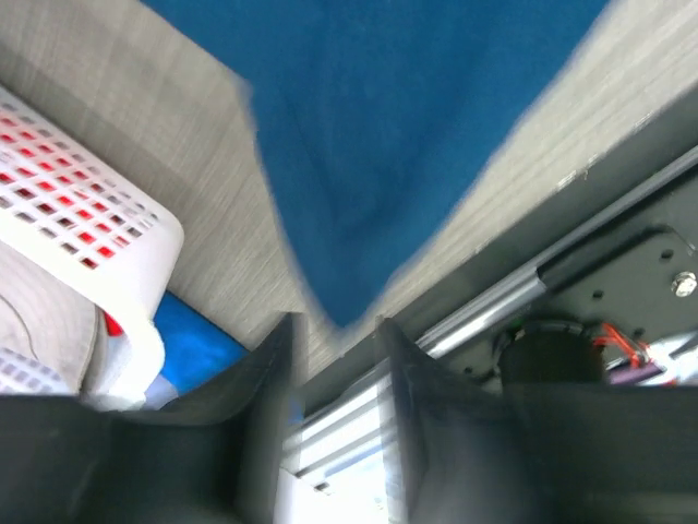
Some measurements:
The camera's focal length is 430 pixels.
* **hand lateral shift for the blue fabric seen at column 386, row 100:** Right 23 mm.
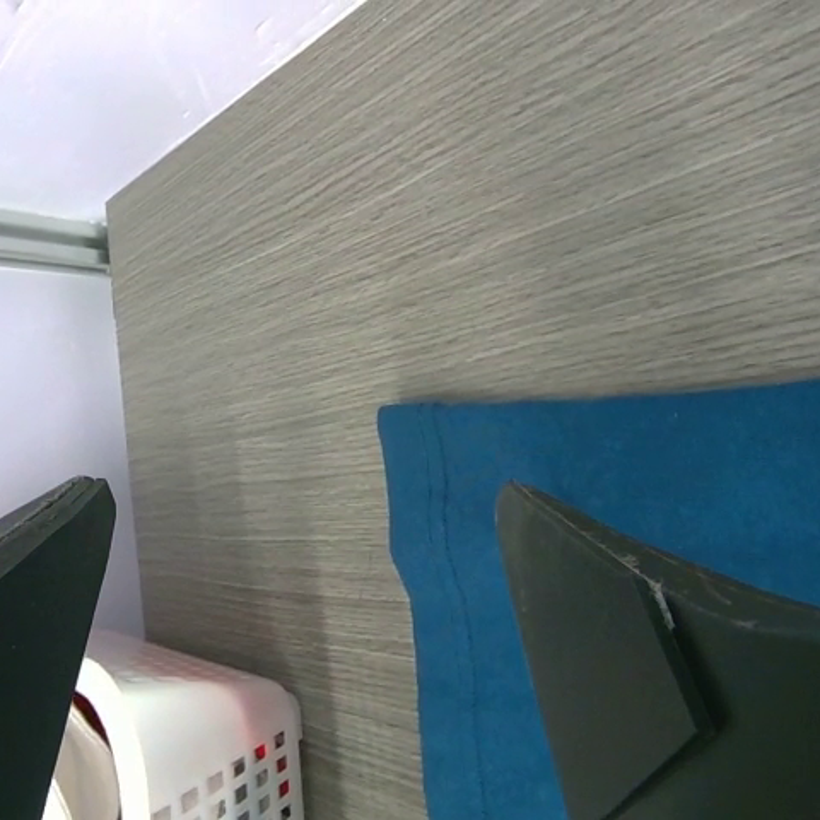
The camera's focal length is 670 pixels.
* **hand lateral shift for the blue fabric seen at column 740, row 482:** Right 116 mm.
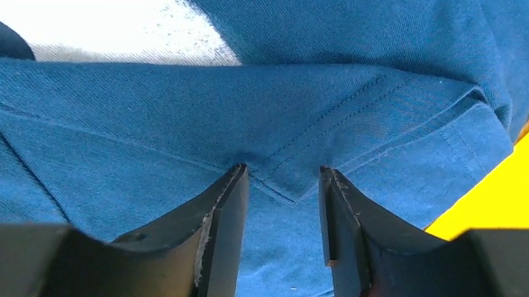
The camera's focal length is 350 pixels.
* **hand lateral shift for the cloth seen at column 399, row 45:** Right 47 mm.
